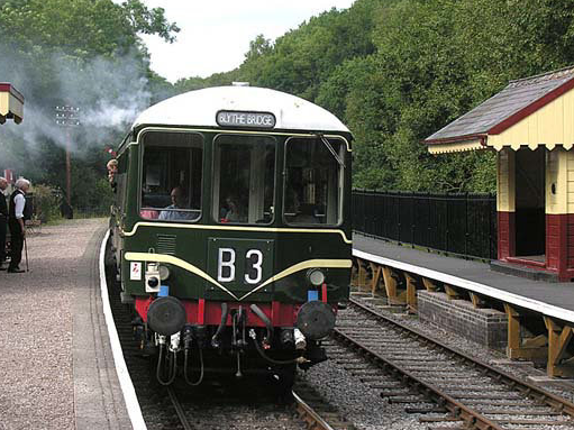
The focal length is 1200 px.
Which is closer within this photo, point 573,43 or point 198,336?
point 198,336

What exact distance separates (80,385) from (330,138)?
3299 mm

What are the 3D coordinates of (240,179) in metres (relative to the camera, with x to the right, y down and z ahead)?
(-0.44, -0.34, 11.33)

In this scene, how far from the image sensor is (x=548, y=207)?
56.5ft

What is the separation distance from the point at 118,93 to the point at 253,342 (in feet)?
168

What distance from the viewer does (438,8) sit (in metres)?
61.0

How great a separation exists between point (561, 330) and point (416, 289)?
7.10 metres

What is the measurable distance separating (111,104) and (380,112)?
43.7 ft

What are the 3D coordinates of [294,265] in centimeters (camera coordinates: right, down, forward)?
(7, 47, 1117)

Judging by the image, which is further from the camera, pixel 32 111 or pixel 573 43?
pixel 32 111

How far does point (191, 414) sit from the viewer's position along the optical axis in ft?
37.7

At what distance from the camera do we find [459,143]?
19.2 metres

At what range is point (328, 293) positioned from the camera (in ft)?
37.2

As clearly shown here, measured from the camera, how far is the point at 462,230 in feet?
75.5

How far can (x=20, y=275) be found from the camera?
2255 cm

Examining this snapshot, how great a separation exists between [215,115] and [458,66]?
119 ft

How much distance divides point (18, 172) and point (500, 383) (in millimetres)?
44898

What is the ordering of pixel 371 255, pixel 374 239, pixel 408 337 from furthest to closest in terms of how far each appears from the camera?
pixel 374 239 → pixel 371 255 → pixel 408 337

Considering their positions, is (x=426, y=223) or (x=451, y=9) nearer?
(x=426, y=223)

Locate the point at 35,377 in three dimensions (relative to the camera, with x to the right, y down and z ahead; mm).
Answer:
(-2421, 1568, 11433)

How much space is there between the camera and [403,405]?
1231 centimetres

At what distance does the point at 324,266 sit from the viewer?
1128 centimetres

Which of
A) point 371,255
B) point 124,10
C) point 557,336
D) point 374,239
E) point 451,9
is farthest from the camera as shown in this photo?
point 124,10
